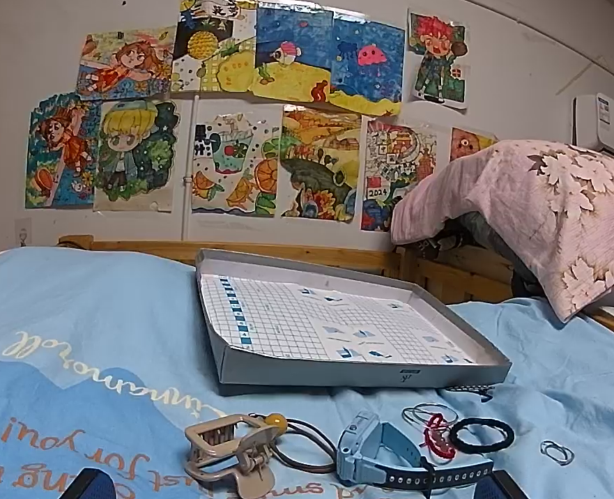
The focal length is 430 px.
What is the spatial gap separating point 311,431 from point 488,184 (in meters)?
0.73

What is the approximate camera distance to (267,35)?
50.99 inches

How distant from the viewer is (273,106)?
132.7cm

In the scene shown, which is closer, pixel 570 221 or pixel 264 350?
pixel 264 350

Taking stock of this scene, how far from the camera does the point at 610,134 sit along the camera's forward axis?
141.2cm

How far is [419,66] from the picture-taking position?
140.8cm

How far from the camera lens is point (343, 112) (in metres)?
1.37

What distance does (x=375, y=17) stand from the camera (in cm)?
136.0

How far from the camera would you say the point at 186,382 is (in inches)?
13.65

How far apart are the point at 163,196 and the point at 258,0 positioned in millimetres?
742

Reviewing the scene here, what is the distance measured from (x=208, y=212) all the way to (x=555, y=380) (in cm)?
110.3

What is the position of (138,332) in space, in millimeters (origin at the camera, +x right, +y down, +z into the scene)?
(-159, 73, 377)

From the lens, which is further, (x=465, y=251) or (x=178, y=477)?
(x=465, y=251)

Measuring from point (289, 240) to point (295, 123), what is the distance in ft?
1.25

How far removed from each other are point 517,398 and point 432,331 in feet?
0.66

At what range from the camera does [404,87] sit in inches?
55.38

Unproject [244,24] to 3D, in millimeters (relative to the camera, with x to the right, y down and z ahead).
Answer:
(-194, -758, 1277)

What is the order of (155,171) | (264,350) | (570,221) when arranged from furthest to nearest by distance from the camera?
1. (155,171)
2. (570,221)
3. (264,350)

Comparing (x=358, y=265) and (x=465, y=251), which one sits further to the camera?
(x=358, y=265)

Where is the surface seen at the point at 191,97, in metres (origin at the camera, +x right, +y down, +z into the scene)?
(-0.353, -0.497, 1.272)

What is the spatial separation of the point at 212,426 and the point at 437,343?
365 millimetres

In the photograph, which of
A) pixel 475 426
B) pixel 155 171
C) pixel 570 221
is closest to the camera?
pixel 475 426

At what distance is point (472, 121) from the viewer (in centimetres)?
147.0
